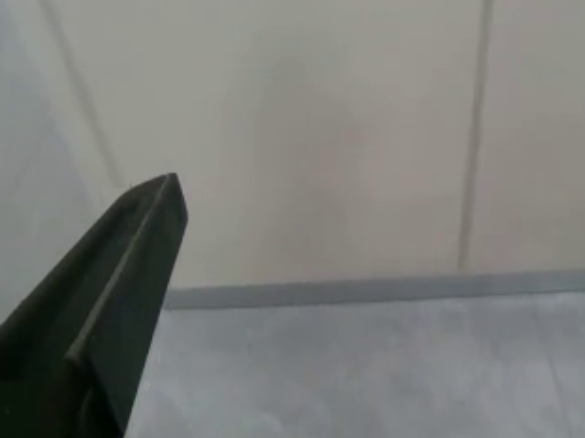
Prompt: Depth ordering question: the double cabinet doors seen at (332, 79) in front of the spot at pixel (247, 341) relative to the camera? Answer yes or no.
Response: Yes.

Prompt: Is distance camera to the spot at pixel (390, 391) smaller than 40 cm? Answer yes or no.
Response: No.

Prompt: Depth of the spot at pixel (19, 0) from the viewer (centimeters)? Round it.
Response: About 56 cm from the camera.

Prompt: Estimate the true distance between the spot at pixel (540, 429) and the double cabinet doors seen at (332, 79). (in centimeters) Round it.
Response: The distance is about 50 cm.

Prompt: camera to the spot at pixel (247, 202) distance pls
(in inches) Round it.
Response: Maybe 28 in.

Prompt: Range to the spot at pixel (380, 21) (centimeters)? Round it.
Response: 55 cm or so.

